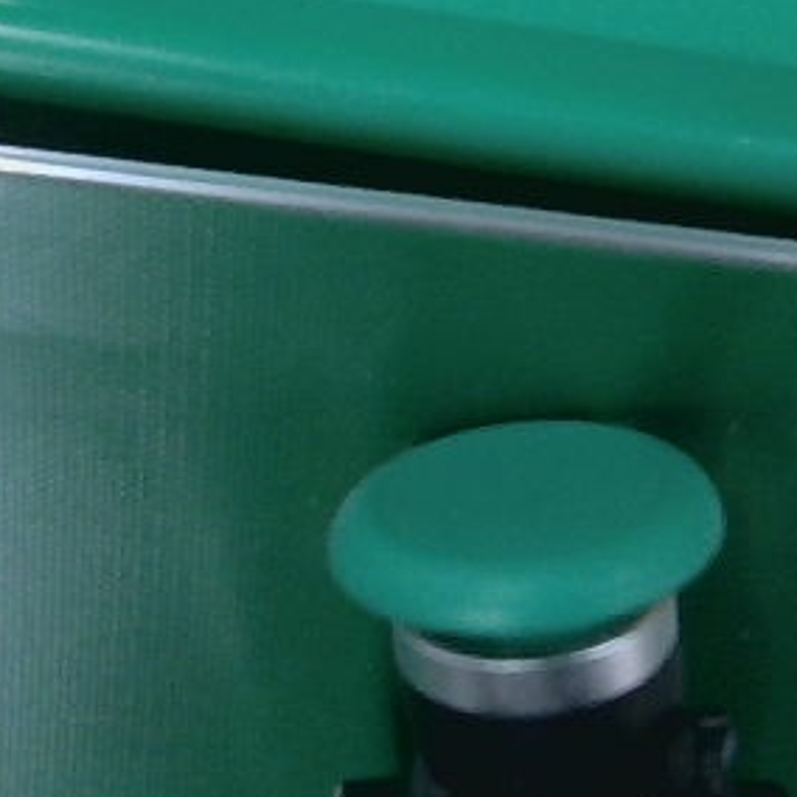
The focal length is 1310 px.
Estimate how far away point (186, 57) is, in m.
0.18
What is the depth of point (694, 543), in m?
0.13
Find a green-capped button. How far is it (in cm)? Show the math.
Pixel: (517, 537)
Opposite edges: (332, 537), (722, 537)
Span in the image = 722 - 332 = 390 px
Real span ≈ 3.9 cm
Distance from the camera = focal length · real span / span in the image = 1310 · 3.9 / 390 = 13.1 cm
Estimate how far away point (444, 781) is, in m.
0.14
